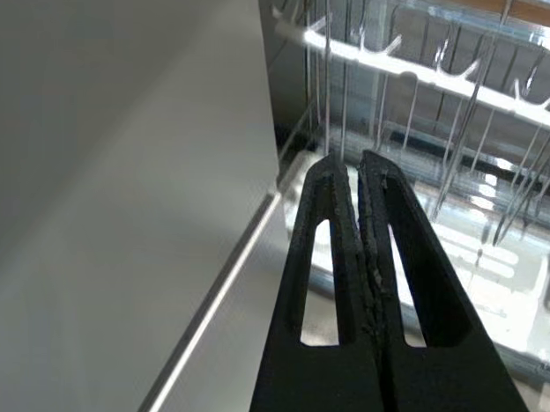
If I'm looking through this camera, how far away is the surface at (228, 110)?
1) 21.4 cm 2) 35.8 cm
2)

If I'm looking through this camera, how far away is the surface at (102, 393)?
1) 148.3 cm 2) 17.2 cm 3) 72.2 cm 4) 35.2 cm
4)

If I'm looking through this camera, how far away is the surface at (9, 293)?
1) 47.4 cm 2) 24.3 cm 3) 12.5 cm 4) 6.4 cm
2)

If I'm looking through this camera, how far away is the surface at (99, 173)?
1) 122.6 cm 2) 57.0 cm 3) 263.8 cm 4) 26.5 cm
4)

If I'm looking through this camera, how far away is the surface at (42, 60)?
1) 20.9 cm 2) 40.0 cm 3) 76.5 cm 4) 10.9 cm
1)

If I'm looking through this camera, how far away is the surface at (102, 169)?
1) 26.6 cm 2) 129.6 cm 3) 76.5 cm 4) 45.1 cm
1)

